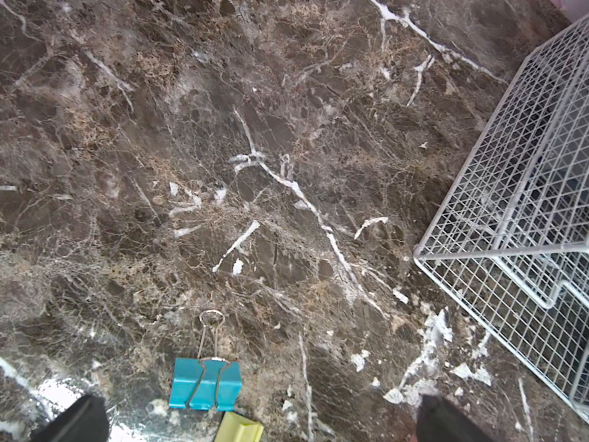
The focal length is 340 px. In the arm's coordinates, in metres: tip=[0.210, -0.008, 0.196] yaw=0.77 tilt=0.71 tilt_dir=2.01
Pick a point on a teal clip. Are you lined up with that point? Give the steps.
Teal clip: at (206, 384)
Where the gripper would land if lowered straight down: (201, 336)
Gap right in the image ≈ 0.002 m
Gap up in the image ≈ -0.030 m
Image right, in the arm's axes = (cos(yaw), sin(yaw)) = (cos(0.77), sin(0.77)) = (0.718, 0.696)
Image up, in the arm's axes = (-sin(yaw), cos(yaw)) = (-0.696, 0.718)
Move = gap right * image right + gap up * image up = 0.002 * (0.718, 0.696) + (-0.030) * (-0.696, 0.718) = (0.022, -0.020) m
New position = tip + move = (0.210, -0.008) + (0.022, -0.020) = (0.232, -0.028) m
Length of the move = sqrt(0.022^2 + (-0.020)^2) = 0.030 m
Lined up (within 0.02 m)? 0.030 >= 0.02, so no
